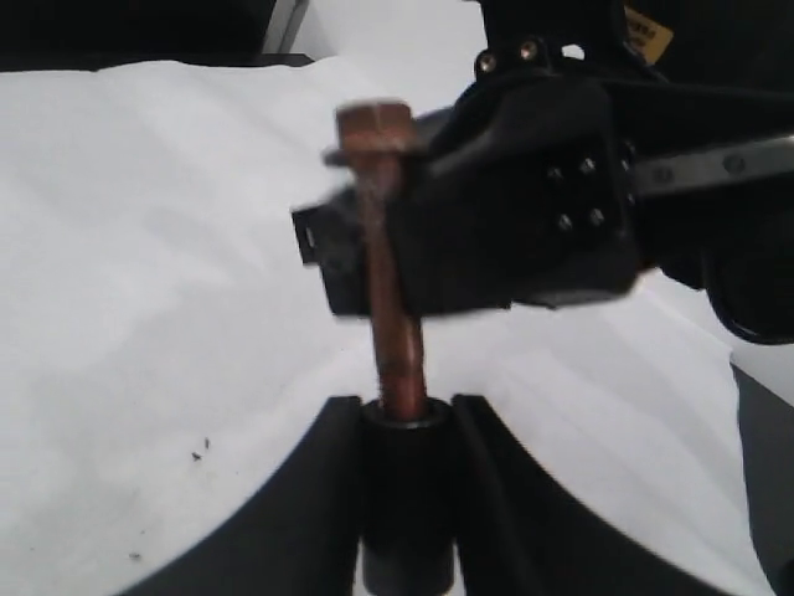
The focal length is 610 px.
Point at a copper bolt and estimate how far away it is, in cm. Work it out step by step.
Position in the image: (387, 275)
Edge pixels: (373, 100), (405, 422)
Apparent size = √((405 - 373)² + (422 - 100)²) = 324 px
True size ≈ 5.5 cm
Distance from the camera = focal length · true size / apparent size = 610 · 5.5 / 324 = 10.4 cm
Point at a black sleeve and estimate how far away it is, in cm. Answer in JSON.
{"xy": [403, 509], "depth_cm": 10.5}
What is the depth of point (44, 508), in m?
0.224
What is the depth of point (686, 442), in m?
0.483
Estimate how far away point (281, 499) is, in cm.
7.9
